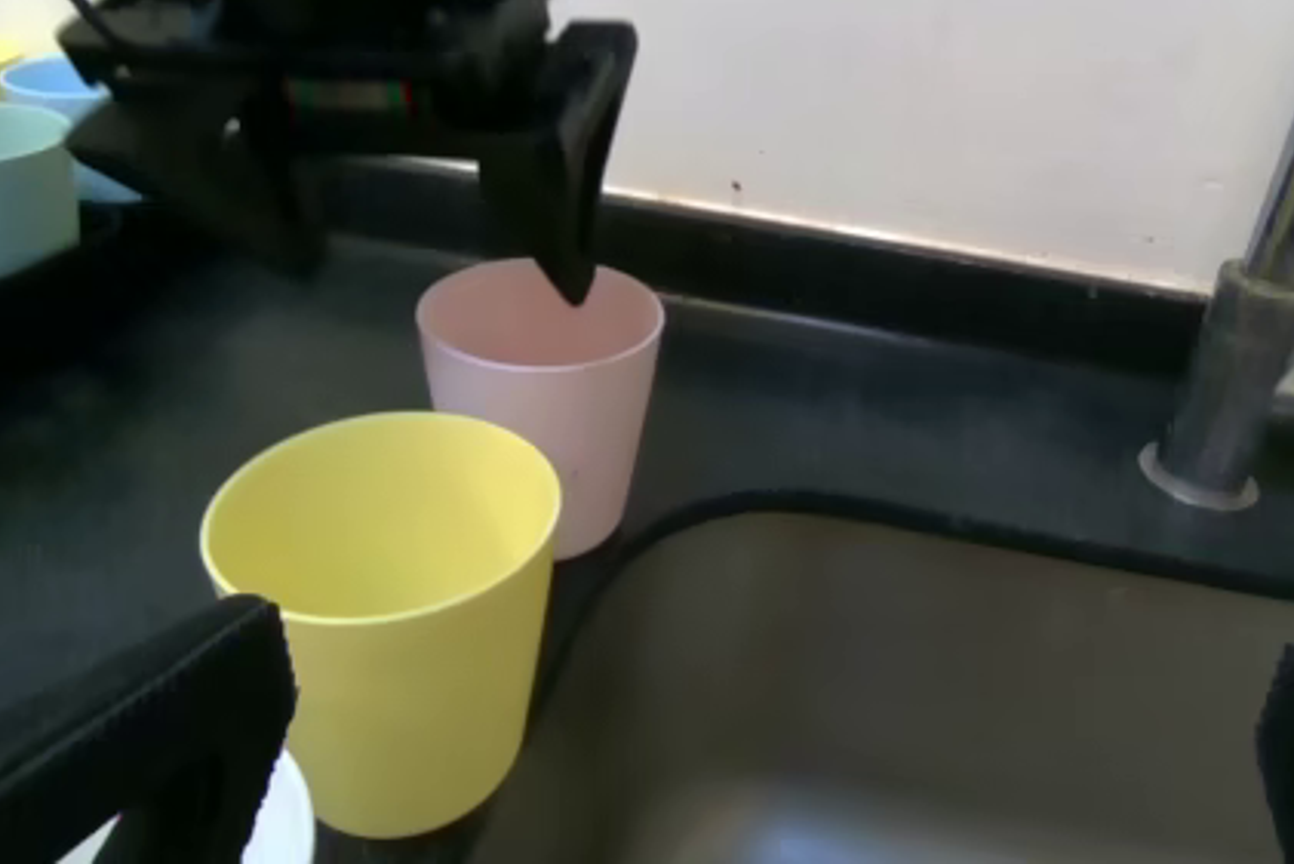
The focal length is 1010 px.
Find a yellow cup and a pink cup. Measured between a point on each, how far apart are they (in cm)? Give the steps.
Yellow cup: pixel (382, 524), depth ≈ 26.4 cm
Pink cup: pixel (567, 370), depth ≈ 29.4 cm
Difference across the image ≈ 5.8 cm
Depth difference = 29.4 - 26.4 = 3.0 cm
Distance = sqrt(difference across the image^2 + depth difference^2) = sqrt(5.8^2 + 3.0^2) = 6.5 cm
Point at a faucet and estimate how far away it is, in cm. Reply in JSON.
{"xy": [1267, 376], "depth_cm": 37.6}
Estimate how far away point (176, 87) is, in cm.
23.4
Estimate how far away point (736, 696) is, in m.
0.32
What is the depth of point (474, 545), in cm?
26.8
